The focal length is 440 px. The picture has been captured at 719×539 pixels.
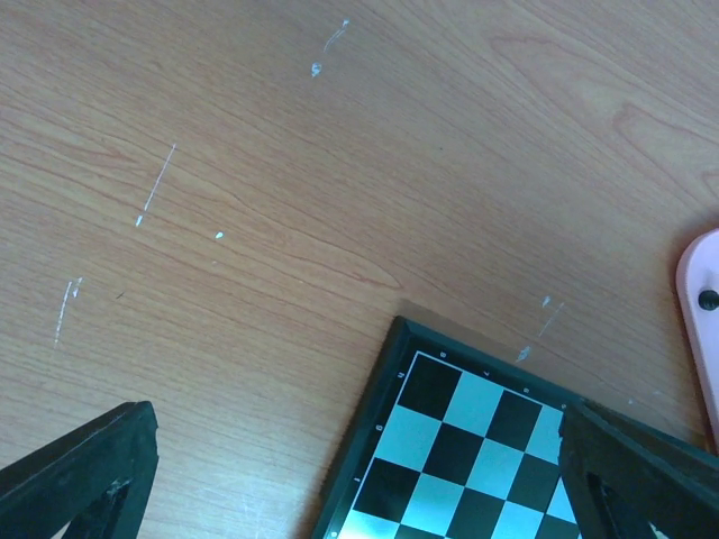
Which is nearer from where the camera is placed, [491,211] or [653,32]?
[491,211]

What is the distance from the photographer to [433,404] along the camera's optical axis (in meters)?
0.26

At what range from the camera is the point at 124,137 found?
0.22 m

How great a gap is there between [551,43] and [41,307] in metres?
0.34

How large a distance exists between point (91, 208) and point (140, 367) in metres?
0.09

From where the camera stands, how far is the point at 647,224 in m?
0.31

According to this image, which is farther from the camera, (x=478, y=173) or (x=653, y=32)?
(x=653, y=32)

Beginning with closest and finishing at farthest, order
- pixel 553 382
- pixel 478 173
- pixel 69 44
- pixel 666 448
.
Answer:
pixel 666 448 → pixel 69 44 → pixel 478 173 → pixel 553 382

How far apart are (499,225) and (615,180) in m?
0.10

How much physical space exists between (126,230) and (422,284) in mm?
167

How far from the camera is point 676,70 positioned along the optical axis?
0.32 m

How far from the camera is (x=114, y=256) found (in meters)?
0.22

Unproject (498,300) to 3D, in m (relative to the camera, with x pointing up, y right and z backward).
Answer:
(-0.018, 0.092, -0.284)

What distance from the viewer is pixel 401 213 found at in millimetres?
263

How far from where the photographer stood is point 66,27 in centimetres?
21.2

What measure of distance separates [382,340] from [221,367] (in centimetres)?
9.3

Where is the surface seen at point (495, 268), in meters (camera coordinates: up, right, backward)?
(0.002, 0.090, -0.282)

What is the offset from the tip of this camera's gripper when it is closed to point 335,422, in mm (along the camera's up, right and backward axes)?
(-54, -12, -162)

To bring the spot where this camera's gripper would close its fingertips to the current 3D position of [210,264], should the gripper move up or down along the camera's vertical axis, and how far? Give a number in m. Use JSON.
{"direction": "up", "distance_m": 0.038}

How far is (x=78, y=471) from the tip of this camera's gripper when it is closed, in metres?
0.05

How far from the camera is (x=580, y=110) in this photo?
0.968 ft

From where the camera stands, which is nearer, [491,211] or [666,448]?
[666,448]

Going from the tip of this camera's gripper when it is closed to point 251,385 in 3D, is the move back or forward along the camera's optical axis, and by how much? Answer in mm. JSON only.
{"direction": "forward", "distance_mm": 148}

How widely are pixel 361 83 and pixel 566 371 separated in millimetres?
232

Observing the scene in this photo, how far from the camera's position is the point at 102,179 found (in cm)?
21.8

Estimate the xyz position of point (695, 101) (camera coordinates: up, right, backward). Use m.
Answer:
(0.126, 0.252, -0.322)

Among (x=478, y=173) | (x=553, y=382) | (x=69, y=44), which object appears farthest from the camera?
(x=553, y=382)
